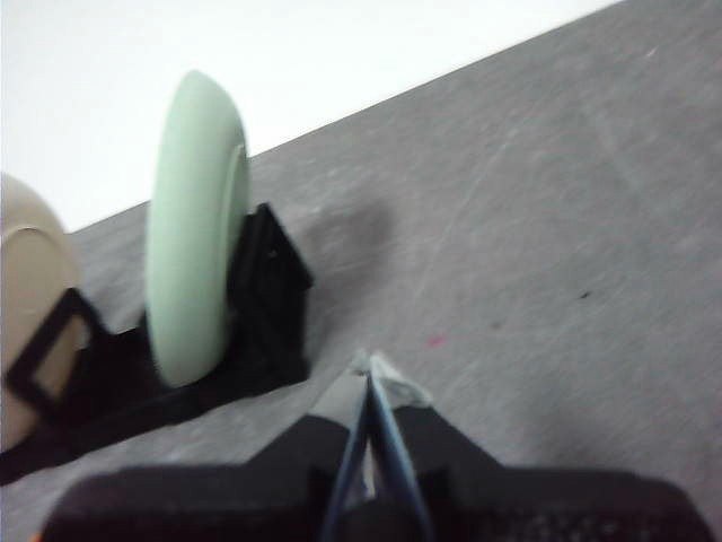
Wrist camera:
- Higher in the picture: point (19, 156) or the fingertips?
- point (19, 156)
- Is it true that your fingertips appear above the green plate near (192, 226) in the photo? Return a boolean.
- false
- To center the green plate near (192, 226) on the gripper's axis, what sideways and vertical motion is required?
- 8.6 centimeters to the left / 0.3 centimeters up
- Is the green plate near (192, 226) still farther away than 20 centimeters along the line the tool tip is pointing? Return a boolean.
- false
